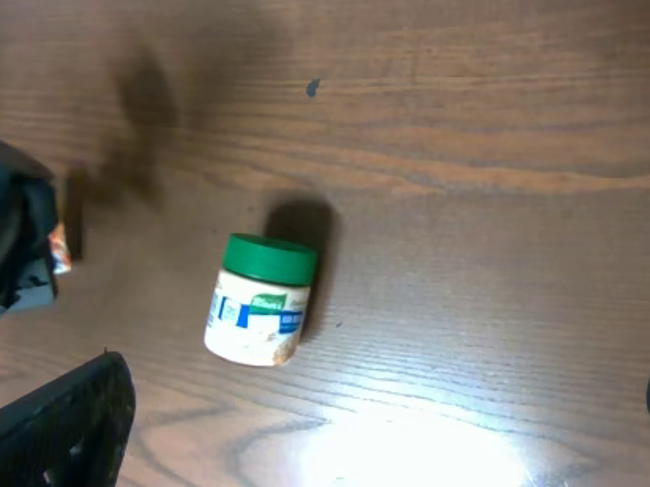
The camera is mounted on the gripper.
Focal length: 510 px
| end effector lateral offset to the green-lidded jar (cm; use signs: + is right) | -7.8 |
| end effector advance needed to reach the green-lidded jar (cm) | 23.0 |
